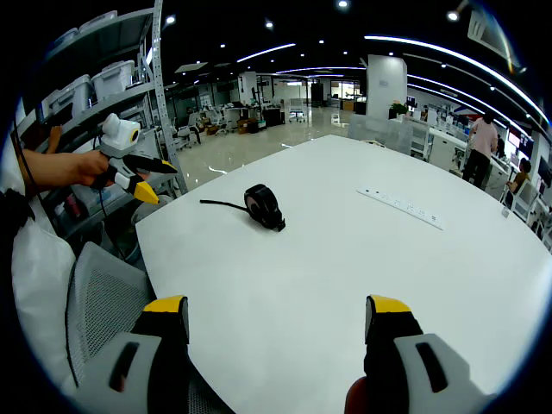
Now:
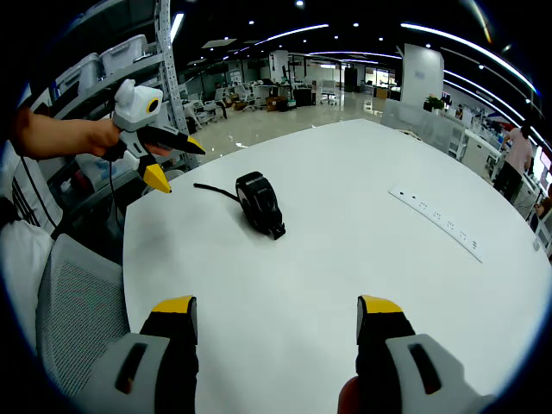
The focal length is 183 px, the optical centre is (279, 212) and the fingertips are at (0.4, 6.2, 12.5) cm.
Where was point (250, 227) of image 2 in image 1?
[259, 225]
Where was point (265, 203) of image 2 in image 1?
[271, 205]
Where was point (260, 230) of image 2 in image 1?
[268, 226]
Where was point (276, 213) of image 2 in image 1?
[277, 212]
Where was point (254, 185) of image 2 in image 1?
[262, 193]
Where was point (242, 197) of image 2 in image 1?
[252, 203]
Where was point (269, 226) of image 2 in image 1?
[274, 222]
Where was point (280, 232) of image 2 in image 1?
[282, 225]
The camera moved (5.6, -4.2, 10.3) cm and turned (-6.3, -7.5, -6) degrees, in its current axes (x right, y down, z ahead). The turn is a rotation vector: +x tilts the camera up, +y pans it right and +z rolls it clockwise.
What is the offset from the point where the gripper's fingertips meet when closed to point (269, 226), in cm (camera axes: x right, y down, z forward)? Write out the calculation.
In image 1: (274, 222)
Lens distortion: small
Corrected for the turn = (274, 222) rotated by (6.3, 7.5, 6) degrees = (298, 203)
Disparity in x = 298 - 269 = 29 px
Pixels from centre = 298 - 279 = 19 px
Depth = (focal length * move right - pixels from centre * move ahead) / disparity = (183 * 5.6 - 19 * 10.3) / 29 = (1024.8 - 195.7) / 29 = 829.1 / 29 = 28.6 cm
Right of the camera = (x - centre x) * depth / focal length = (269 - 279) * 28.6 / 183 = -1.6 cm
Down from the camera = (y - centre y) * depth / focal length = (226 - 212) * 28.6 / 183 = 2.2 cm
From the fingertips = (right, down, depth) - fingertips = (-1.6, 2.2, 28.6) - (0.4, 6.2, 12.5) = (-2.0, -4.0, 16.1) cm
If I closed now, would that point be between the fingertips? no
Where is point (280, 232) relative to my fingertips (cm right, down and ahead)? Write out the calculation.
In image 1: (282, 225)
Lens distortion: small
Corrected for the turn = (282, 225) rotated by (6.3, 7.5, 6) degrees = (306, 206)
Disparity in x = 306 - 280 = 26 px
Pixels from centre = 306 - 279 = 27 px
Depth = (focal length * move right - pixels from centre * move ahead) / disparity = (183 * 5.6 - 27 * 10.3) / 26 = (1024.8 - 278.1) / 26 = 746.7 / 26 = 28.7 cm
Right of the camera = (x - centre x) * depth / focal length = (280 - 279) * 28.7 / 183 = 0.2 cm
Down from the camera = (y - centre y) * depth / focal length = (232 - 212) * 28.7 / 183 = 3.1 cm
From the fingertips = (right, down, depth) - fingertips = (0.2, 3.1, 28.7) - (0.4, 6.2, 12.5) = (-0.2, -3.1, 16.2) cm
If I closed now, would that point be between the fingertips? no
